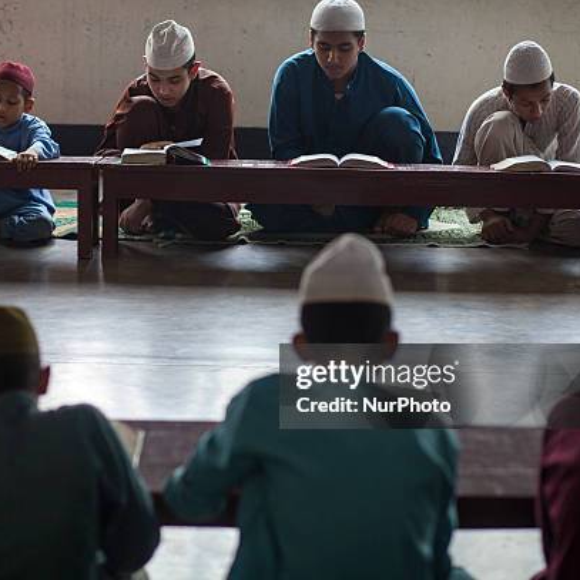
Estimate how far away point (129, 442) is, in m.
4.558
